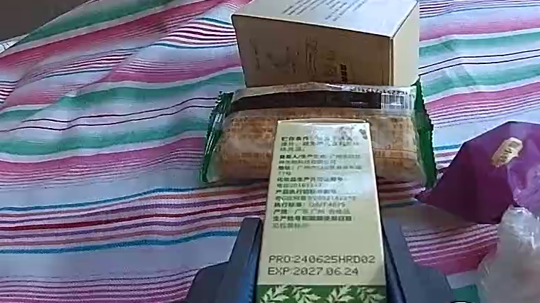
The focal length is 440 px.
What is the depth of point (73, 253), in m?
0.166
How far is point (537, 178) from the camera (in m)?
0.136
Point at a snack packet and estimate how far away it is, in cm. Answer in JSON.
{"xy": [243, 121], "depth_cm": 20.0}
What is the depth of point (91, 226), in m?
0.179
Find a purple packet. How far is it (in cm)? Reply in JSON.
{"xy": [516, 163], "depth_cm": 14.1}
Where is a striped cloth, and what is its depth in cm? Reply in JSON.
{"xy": [45, 247], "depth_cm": 16.8}
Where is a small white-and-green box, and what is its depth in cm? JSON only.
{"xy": [322, 289], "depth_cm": 9.3}
